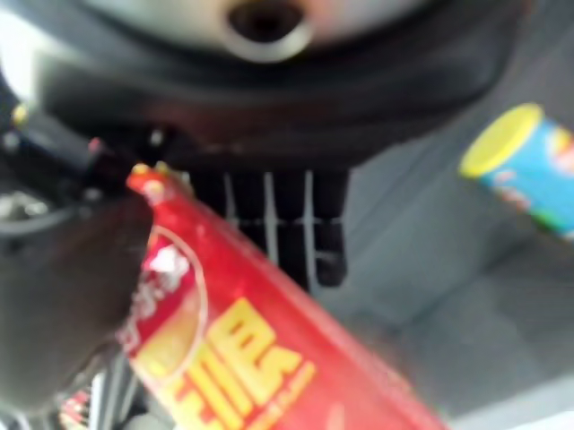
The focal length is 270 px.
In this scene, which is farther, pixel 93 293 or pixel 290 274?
pixel 290 274

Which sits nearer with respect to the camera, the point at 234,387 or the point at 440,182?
the point at 234,387

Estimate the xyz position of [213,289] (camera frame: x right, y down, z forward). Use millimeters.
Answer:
(-22, 20, 82)

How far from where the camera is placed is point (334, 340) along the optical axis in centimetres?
8.3

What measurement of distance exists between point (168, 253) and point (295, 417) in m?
0.059

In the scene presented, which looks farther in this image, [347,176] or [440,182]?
[440,182]

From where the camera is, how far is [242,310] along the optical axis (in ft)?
0.262

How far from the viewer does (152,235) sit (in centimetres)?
7.7

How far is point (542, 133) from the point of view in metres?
0.218

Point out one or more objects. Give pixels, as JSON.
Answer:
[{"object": "blue can", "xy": [528, 170]}]

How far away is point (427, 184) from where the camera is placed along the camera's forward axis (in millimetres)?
417

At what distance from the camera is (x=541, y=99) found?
1.064 ft

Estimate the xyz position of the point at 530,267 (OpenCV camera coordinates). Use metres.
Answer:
(0.338, 0.060, 0.374)

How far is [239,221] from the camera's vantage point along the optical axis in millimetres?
108

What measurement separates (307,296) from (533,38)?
42.2cm

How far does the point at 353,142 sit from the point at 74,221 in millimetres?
64

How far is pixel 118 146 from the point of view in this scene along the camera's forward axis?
62 millimetres

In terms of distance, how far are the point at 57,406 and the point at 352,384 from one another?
7.5 centimetres
